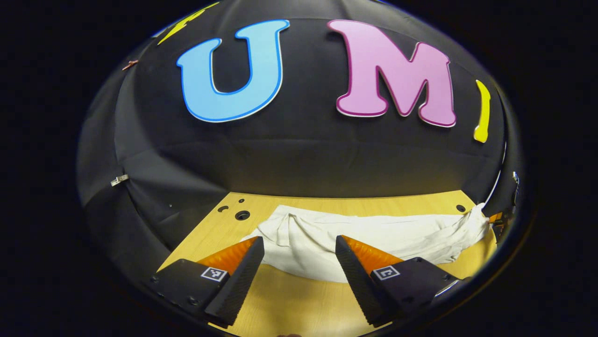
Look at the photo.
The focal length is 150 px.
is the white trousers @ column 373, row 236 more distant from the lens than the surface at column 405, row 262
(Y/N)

Y

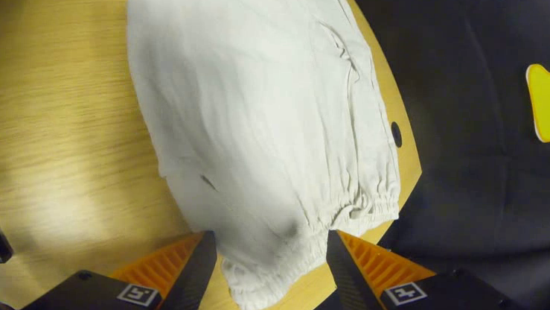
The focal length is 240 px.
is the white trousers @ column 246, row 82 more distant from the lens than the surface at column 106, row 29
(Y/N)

Y

